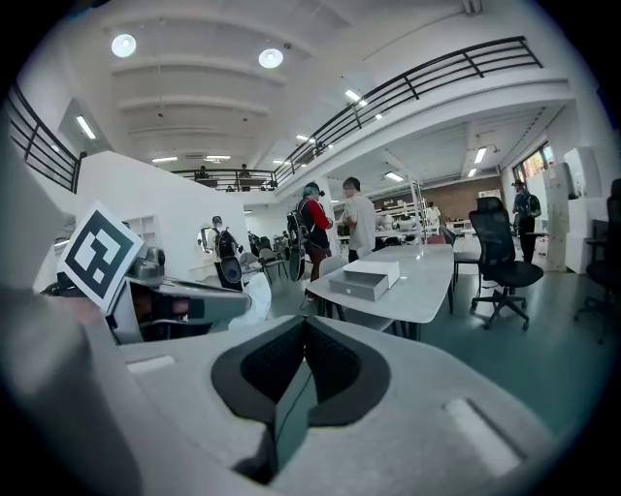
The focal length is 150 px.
Do you have the box in sight? True or false? True
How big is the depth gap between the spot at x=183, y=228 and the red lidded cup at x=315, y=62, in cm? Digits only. Not in this picture
How far back from the lens is the spot at x=189, y=152, in cm? Digits only. 482
